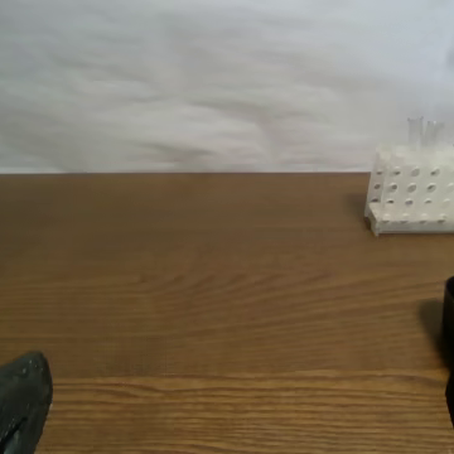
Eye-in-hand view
Question: Which way should I jog the tool to line it up with the white perforated rack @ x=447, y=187, left or right?
Answer: right

Question: Robot, how far forward along the gripper's pointing direction is the white perforated rack from your fingertips in centimeters?
Answer: 37.3

